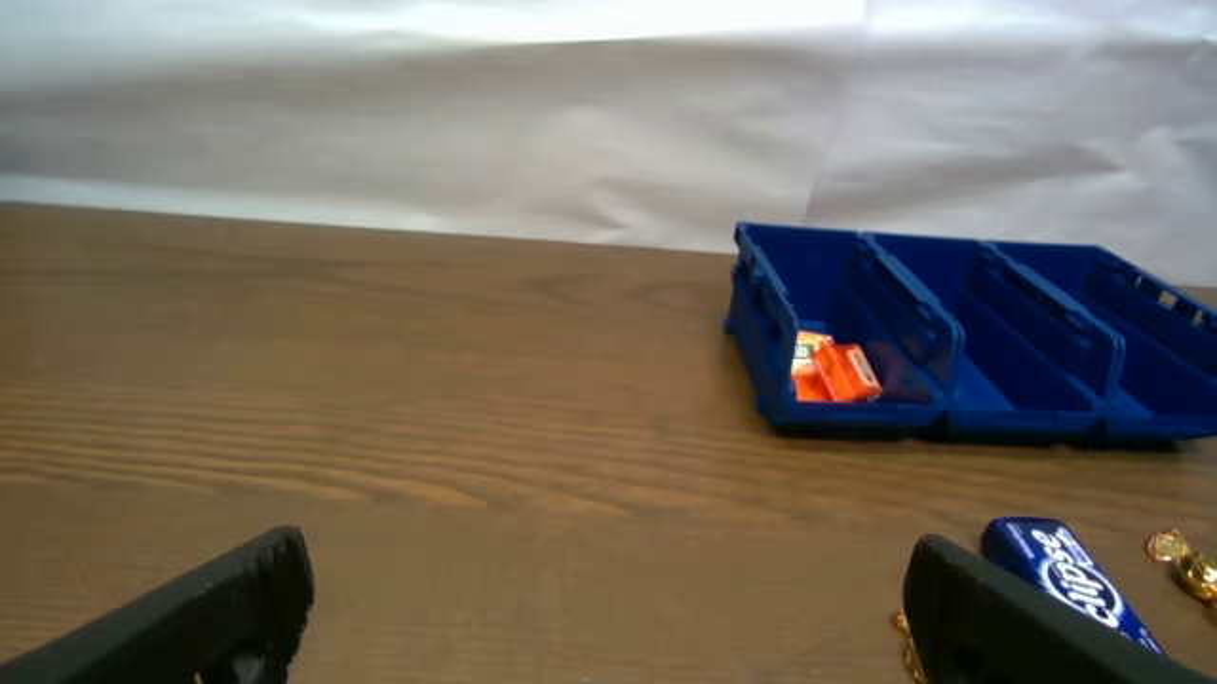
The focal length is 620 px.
If a scanner read the photo column by column starting from the right, which would it reach first: the orange candies or the blue candy at (1065, 582)?
Answer: the blue candy
If you cut the photo in half but wanted to keep the blue candy at (1065, 582), which half would you throw away, right or left?
Answer: left
If the gold candy at (1185, 559) were dragged vertically to the bottom of the photo, would the bottom-left quarter contain it?
Answer: no
Which way, leftward or rightward in the camera's view, must the orange candies be slid to knock into the gold candy at (1185, 559)?
Answer: rightward
